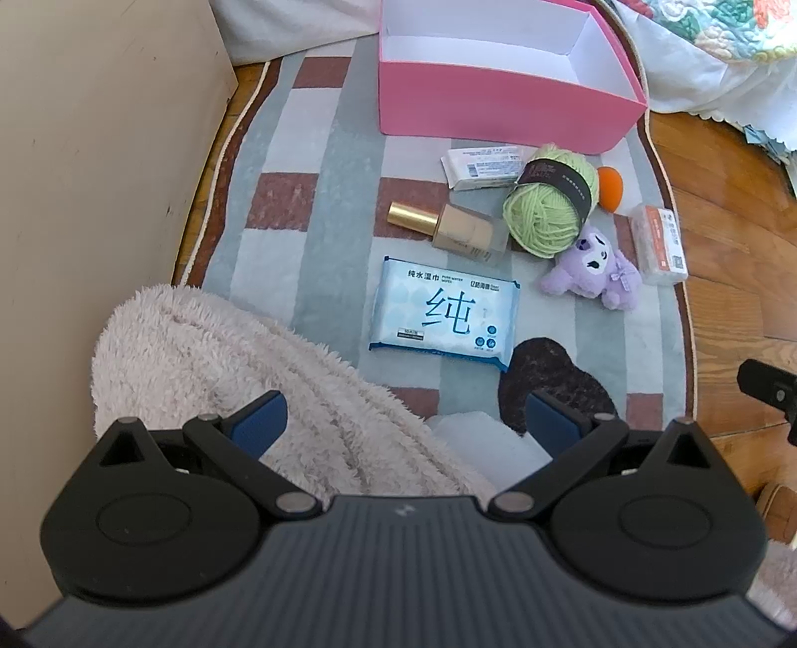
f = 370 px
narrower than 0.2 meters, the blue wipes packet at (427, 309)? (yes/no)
Yes
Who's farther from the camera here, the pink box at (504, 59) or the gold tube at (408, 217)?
The pink box
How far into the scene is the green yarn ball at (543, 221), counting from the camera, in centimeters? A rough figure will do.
Approximately 28 centimeters
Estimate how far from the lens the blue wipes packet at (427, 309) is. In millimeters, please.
Approximately 308 millimeters
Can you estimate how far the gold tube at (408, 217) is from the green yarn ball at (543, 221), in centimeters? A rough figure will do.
Approximately 12 centimeters
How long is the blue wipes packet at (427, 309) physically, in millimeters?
Approximately 121 millimeters
